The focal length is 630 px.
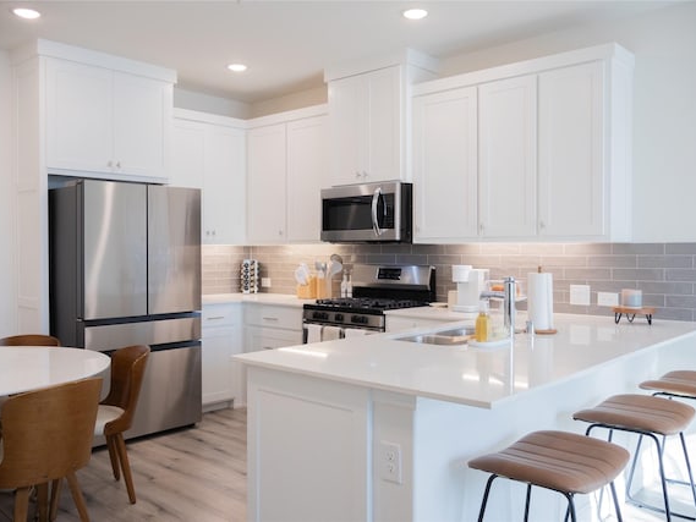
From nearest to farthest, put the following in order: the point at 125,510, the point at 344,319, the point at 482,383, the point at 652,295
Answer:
the point at 482,383, the point at 125,510, the point at 652,295, the point at 344,319

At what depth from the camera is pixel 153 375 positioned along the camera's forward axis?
434 centimetres

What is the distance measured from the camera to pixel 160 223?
435 cm

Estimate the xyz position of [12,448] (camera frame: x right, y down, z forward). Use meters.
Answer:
(-1.27, 0.71, 2.39)

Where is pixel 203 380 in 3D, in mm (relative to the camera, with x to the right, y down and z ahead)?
(-1128, 937, 4949)

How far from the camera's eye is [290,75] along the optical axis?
16.6ft

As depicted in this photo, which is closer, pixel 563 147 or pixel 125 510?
pixel 125 510

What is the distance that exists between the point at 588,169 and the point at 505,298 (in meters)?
1.38

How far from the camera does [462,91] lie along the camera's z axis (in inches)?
164

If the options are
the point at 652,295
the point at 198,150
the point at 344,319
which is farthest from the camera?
the point at 198,150

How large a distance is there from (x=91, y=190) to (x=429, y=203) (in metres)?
2.20

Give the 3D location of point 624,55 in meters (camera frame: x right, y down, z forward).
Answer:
(1.59, -1.18, 3.68)

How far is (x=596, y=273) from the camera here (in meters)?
3.94

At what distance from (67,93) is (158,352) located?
6.05ft

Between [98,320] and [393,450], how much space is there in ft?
8.96

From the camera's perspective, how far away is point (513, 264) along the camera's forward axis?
429 cm

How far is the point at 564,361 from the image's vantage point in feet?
7.60

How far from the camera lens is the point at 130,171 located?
4566 millimetres

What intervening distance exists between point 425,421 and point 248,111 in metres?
4.67

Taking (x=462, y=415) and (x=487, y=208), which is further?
(x=487, y=208)

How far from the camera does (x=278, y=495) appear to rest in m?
2.30

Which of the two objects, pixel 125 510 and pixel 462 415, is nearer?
pixel 462 415

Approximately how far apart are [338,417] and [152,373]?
258cm
